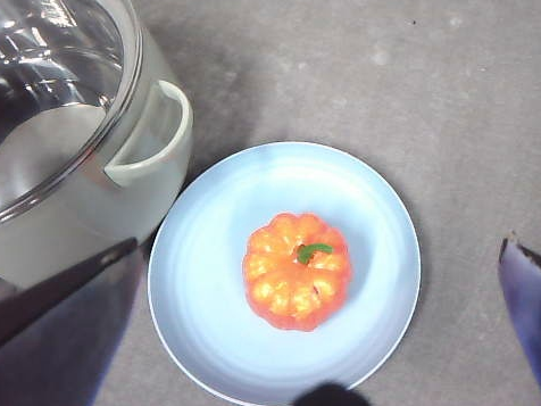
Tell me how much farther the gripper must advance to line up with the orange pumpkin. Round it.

roughly 7 inches

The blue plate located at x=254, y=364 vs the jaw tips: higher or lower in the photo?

lower

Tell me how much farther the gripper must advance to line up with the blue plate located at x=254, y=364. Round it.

roughly 7 inches

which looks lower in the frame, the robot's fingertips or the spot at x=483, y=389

the spot at x=483, y=389

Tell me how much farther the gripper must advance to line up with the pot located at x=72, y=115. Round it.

roughly 13 inches

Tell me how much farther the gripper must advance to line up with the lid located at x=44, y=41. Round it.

roughly 12 inches

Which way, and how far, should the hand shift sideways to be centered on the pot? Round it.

left 9 inches

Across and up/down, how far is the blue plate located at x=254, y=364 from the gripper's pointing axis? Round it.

left 2 inches, then down 8 inches

